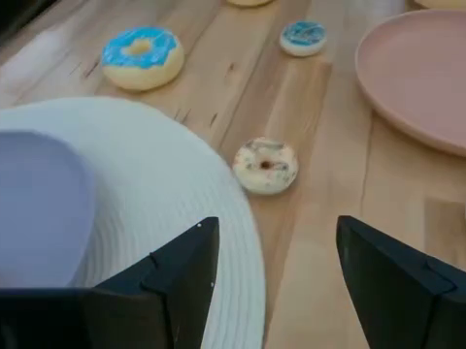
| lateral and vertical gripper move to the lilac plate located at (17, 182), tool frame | Left: 19.4 centimeters / down: 3.2 centimeters. |
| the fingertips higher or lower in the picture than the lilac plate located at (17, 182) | Lower. |
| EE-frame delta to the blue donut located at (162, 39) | Left: 10.1 centimeters / up: 7.9 centimeters / forward: 24.7 centimeters. |
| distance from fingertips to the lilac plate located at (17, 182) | 23.6 centimeters. |
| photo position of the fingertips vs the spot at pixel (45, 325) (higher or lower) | Higher. |
